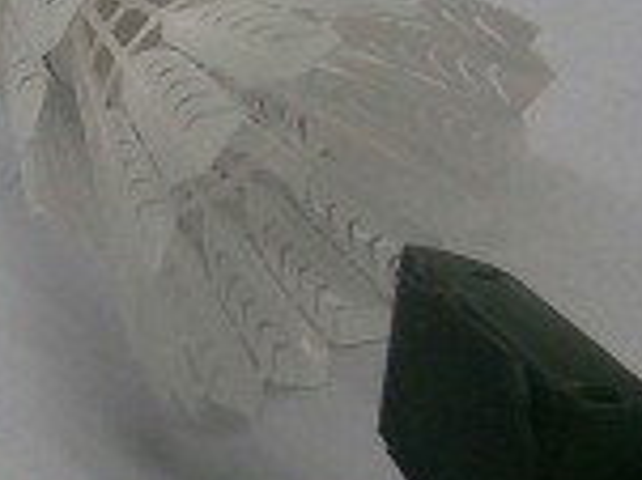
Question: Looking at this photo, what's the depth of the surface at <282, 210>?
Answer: Somewhere near 13.1 centimetres.

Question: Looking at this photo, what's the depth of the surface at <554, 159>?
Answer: Somewhere near 16.4 centimetres.

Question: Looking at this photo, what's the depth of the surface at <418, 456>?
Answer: Somewhere near 9.5 centimetres.

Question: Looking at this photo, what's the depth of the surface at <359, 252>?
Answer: Somewhere near 13.5 centimetres.

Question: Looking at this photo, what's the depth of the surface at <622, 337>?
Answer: Somewhere near 14.9 centimetres.

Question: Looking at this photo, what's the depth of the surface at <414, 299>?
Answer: Somewhere near 9.8 centimetres.

